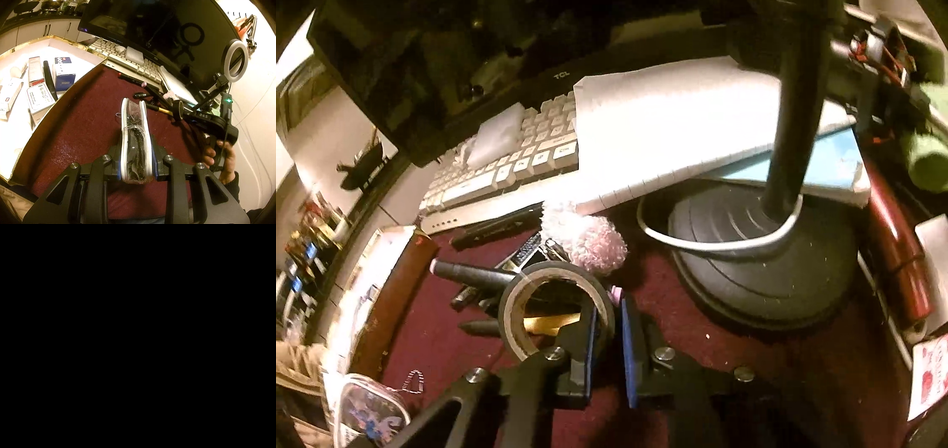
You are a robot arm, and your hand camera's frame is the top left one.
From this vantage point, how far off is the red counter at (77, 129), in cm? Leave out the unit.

13.0

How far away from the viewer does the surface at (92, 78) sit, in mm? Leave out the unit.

212

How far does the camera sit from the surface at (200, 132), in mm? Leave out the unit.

328

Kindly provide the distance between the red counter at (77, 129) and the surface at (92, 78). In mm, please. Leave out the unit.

130

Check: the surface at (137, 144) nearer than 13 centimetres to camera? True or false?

True.

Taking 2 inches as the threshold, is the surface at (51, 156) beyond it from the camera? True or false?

True.

